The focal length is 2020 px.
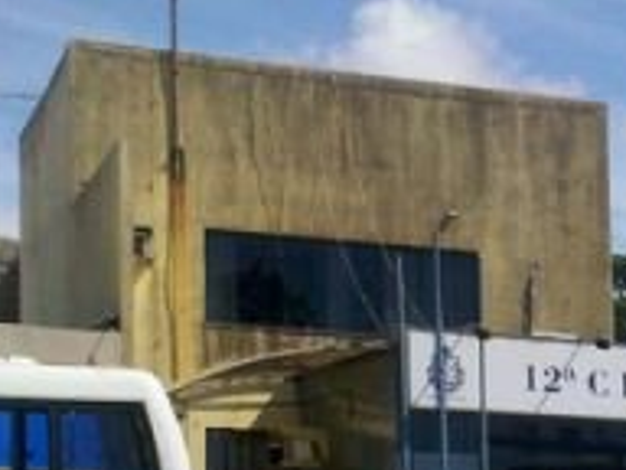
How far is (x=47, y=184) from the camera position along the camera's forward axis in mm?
37758

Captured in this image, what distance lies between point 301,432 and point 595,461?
15.3 ft

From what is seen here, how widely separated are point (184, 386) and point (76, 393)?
47.8 ft

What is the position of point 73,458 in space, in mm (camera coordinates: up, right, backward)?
(-1792, -1909, -16373)

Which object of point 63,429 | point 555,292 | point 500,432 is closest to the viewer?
point 63,429

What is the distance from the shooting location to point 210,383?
3105 centimetres

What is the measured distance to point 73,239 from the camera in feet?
118

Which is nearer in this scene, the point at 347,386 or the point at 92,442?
the point at 92,442

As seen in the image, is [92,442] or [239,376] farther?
[239,376]

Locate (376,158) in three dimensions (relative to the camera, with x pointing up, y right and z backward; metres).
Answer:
(1.31, 1.09, -34.62)

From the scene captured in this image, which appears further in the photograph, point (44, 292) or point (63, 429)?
point (44, 292)

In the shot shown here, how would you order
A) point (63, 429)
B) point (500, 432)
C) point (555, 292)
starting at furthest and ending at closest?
point (555, 292) → point (500, 432) → point (63, 429)

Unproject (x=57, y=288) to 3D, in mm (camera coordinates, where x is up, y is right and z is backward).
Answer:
(-1008, -4706, -38008)

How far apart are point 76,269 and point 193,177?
3856 mm

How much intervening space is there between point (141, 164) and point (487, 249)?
20.8 ft

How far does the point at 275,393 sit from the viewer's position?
31567 mm

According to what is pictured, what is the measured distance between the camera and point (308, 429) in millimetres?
31288

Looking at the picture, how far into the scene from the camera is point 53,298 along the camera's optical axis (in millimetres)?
38452

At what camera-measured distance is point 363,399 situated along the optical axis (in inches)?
1167

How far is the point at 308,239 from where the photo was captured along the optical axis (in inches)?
1337

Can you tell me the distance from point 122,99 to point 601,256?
8971 millimetres

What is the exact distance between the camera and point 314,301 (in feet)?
112

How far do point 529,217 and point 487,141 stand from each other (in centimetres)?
152
